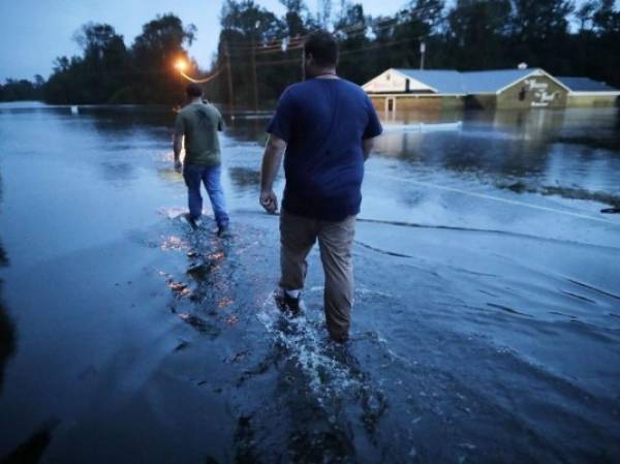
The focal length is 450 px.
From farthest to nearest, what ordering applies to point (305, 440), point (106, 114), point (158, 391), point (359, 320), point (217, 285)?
point (106, 114) → point (217, 285) → point (359, 320) → point (158, 391) → point (305, 440)

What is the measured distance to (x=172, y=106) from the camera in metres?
69.1

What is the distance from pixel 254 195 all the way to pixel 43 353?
5728mm

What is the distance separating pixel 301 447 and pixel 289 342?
106cm

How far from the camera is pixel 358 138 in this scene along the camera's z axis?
9.80 feet

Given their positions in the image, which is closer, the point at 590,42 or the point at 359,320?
the point at 359,320

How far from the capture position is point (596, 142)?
1723cm

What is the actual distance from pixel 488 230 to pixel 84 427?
17.9 feet

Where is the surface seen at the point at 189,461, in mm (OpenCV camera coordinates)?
(-605, 1153, 2238)

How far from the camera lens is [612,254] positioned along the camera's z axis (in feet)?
17.2

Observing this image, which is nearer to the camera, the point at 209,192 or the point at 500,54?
the point at 209,192

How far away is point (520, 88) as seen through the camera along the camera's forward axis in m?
45.0

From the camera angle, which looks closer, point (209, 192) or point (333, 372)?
point (333, 372)

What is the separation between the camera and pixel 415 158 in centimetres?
1329

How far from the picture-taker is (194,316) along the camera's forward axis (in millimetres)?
3754

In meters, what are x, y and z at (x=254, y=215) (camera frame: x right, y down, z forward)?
(-0.90, -0.27, 7.21)

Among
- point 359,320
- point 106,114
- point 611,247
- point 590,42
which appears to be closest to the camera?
point 359,320

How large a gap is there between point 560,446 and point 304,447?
1.35 meters

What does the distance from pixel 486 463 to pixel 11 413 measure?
2632 millimetres

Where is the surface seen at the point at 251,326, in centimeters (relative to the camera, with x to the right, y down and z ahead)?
(-47, 76, 359)

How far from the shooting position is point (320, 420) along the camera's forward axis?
2510 mm

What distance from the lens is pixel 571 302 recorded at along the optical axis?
406 cm

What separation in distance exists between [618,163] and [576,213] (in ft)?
21.6
